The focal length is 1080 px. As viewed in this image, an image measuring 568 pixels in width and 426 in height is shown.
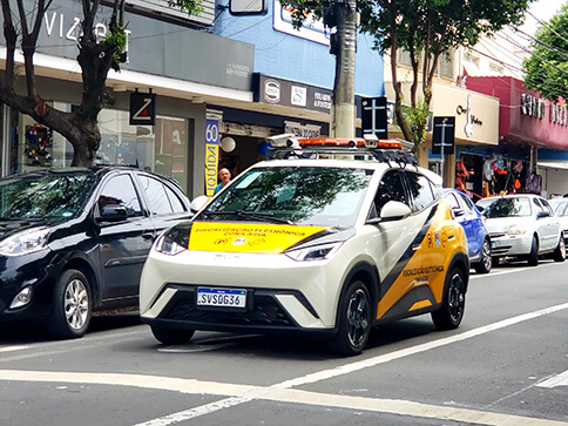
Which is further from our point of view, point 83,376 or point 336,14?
point 336,14

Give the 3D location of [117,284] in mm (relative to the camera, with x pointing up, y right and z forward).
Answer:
(-725, -1682, 10927)

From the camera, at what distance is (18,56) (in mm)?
17036

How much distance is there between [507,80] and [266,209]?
32.7m

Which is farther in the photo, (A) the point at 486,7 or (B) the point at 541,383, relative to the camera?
(A) the point at 486,7

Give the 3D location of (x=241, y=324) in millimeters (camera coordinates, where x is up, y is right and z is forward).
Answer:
(-881, -338, 8512)

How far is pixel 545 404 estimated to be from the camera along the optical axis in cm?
709

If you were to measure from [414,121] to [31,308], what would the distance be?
16167mm

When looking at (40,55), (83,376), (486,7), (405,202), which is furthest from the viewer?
(486,7)

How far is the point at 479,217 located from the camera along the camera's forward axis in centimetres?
2089

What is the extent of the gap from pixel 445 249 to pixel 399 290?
4.28 feet

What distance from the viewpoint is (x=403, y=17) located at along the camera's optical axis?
964 inches

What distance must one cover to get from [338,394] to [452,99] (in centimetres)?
2759

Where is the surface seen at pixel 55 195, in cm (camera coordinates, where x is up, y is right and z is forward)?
(18, -230, 1088)

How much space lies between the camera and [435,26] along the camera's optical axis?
24803 mm

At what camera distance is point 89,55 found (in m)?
14.5

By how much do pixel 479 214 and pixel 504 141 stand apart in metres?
23.0

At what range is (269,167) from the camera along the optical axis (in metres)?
10.0

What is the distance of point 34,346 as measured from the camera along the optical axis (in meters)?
9.54

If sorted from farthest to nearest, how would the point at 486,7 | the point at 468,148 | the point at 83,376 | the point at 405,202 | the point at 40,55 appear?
the point at 468,148, the point at 486,7, the point at 40,55, the point at 405,202, the point at 83,376

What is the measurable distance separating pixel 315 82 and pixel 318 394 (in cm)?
2056

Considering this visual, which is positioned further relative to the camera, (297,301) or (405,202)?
(405,202)

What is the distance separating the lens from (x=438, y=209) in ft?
35.6
